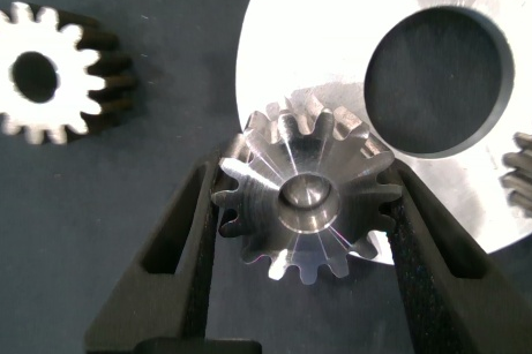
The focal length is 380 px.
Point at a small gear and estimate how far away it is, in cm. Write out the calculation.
Pixel: (51, 78)
Opposite edges: (29, 142), (64, 12)
Span in pixels = sqrt((64 - 29)^2 + (142 - 12)^2) = 135 px
Actual span: about 4.2 cm
Depth = focal length * actual span / span in pixels = 380 * 4.2 / 135 = 11.8 cm
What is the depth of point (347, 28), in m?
0.124
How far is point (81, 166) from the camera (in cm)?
14.6
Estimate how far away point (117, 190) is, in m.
0.148
